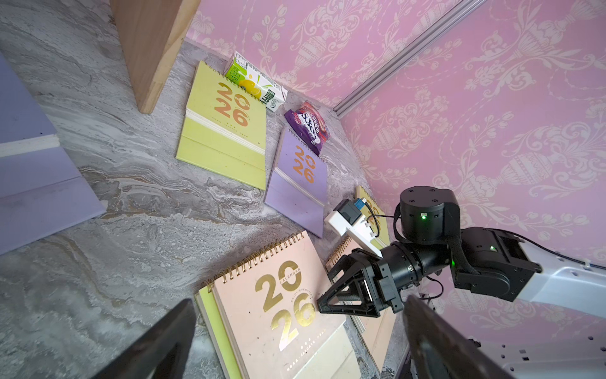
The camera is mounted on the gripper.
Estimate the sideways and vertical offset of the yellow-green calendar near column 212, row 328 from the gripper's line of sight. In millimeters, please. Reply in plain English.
The alignment correction needed for the yellow-green calendar near column 212, row 328 in the gripper's own frame is 95 millimetres left and 144 millimetres down.
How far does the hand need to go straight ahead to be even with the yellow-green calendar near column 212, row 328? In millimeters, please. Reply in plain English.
Along the tool axis, the yellow-green calendar near column 212, row 328 sits beyond the tool tip by 78 millimetres.
